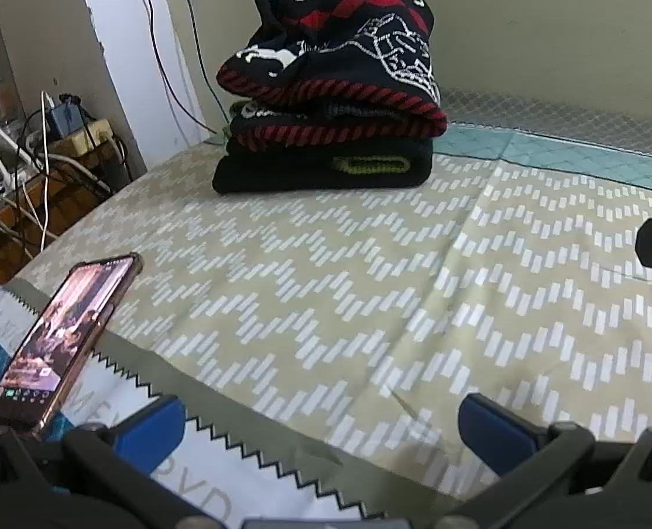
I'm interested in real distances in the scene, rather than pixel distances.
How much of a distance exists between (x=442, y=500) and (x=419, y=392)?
0.169 ft

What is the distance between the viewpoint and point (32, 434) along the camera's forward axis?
0.636ft

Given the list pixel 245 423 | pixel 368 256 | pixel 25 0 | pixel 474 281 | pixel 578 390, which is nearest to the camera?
pixel 578 390

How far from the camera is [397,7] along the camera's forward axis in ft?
1.057

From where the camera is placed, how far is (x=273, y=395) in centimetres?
19.9

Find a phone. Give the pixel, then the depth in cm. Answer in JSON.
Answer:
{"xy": [62, 339], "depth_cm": 25.5}

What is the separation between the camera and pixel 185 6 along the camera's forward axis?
590 millimetres

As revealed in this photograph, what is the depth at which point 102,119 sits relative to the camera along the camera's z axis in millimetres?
603

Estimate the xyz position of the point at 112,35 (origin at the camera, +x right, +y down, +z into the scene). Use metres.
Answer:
(-0.324, -0.355, 0.541)

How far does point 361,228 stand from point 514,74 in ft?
0.970

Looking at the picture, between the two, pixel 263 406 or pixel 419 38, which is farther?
pixel 419 38

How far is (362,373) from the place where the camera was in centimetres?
19.8

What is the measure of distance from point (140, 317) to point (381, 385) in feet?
0.552

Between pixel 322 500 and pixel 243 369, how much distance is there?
85mm

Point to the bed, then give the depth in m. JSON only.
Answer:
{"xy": [316, 269], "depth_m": 0.272}

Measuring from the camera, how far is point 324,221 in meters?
0.318

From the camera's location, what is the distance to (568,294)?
0.207 meters

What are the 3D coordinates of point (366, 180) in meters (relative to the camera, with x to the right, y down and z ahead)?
(0.032, -0.067, 0.343)

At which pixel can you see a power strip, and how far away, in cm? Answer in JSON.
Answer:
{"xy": [76, 135], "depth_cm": 56.7}
